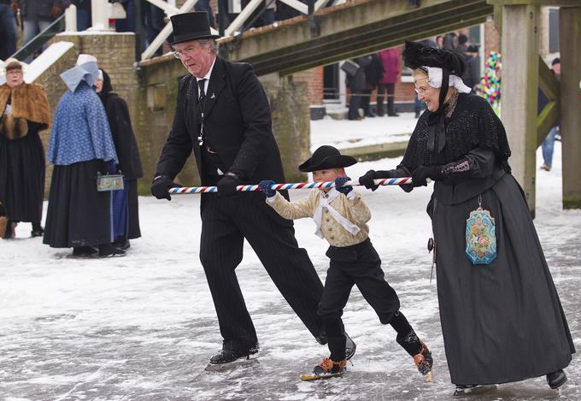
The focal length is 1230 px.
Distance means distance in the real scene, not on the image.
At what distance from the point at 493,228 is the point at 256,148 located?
1417mm

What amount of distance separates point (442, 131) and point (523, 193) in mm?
522

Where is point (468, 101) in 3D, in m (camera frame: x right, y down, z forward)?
(0.87, -0.48, 6.02)

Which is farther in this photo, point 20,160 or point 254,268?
point 20,160

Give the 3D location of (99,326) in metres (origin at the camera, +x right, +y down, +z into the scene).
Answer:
(-1.28, 0.84, 8.28)

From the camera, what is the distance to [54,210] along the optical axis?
1165 centimetres

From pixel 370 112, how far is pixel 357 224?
73.1 ft

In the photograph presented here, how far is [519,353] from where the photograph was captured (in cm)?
577

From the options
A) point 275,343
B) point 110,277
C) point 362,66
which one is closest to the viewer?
point 275,343

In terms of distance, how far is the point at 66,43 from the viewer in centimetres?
1638

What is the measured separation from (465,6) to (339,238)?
8733 millimetres

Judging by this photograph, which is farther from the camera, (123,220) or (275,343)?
(123,220)

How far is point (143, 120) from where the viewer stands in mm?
17219

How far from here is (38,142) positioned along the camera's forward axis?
42.6 feet

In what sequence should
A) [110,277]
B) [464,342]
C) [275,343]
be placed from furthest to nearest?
[110,277]
[275,343]
[464,342]

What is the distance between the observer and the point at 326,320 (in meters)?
6.42

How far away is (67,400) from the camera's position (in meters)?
6.29

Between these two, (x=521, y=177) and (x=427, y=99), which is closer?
(x=427, y=99)

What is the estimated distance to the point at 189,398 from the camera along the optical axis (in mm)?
6230

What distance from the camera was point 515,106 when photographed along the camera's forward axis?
1268 centimetres

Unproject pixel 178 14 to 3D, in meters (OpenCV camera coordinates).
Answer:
(-0.60, -0.99, 6.61)

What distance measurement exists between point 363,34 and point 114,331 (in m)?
8.56

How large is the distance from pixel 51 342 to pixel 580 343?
10.7ft
